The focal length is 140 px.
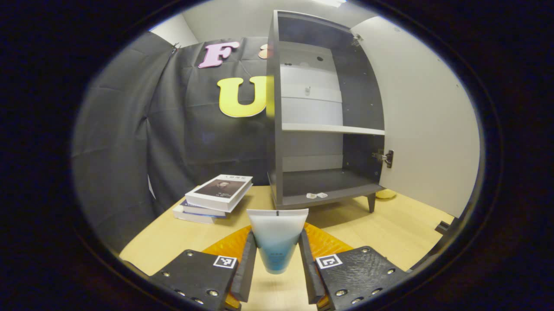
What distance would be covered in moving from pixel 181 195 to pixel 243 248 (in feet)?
3.023

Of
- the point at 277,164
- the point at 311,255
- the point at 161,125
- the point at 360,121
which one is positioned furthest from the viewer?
the point at 161,125

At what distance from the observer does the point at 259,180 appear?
0.833 m

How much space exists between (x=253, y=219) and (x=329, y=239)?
0.222 ft

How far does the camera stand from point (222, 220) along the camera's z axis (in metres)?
0.442

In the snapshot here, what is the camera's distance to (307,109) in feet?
1.963

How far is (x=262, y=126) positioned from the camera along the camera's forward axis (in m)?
0.785

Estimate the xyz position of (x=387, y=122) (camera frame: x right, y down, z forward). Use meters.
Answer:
(0.368, -0.135, 0.334)

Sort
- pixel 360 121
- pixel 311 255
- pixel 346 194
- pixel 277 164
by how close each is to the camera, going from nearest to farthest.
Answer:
pixel 311 255, pixel 277 164, pixel 346 194, pixel 360 121

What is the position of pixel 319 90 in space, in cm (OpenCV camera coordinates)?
(21.6, -38.1, 58.8)

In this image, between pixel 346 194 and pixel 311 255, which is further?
pixel 346 194

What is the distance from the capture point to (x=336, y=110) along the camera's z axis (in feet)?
2.012

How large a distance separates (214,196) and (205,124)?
1.810 feet

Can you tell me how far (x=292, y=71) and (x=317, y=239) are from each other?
29.23 inches

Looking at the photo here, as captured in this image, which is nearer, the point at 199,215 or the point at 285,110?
the point at 199,215

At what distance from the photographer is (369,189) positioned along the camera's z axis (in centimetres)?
37.0

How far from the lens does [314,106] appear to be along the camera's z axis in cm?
59.7

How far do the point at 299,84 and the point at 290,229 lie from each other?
0.678 m

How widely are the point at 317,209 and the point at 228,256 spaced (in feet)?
1.693

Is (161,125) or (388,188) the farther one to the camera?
(161,125)

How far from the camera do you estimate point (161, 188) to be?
68.2 centimetres

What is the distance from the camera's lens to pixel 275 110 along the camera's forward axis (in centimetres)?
28.9

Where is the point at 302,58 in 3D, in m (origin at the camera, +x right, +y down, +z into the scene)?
(0.146, -0.620, 0.560)
